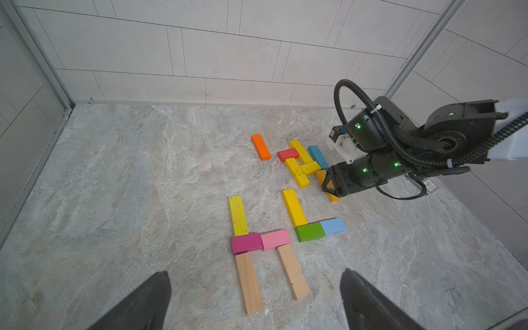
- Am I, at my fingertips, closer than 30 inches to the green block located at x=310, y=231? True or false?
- True.
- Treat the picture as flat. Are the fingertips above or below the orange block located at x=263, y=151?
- Below.
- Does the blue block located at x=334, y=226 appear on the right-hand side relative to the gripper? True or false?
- True.
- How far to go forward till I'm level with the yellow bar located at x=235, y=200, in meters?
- ~0.276 meters.
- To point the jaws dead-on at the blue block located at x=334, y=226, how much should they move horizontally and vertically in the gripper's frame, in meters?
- Right: 0.177 meters and down: 0.201 meters.
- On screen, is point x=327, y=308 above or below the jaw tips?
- Below.
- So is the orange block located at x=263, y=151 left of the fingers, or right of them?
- Right.
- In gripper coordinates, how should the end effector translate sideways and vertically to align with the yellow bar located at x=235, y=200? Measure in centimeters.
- Left: 4.6 centimeters and down: 14.6 centimeters.
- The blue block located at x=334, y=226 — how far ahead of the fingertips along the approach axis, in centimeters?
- ~25.8 centimeters.
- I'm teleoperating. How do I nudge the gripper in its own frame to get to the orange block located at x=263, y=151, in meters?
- Right: 0.018 meters, down: 0.095 meters and forward: 0.421 meters.
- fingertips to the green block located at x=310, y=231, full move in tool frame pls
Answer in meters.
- Right: 0.117 meters, down: 0.197 meters and forward: 0.238 meters.
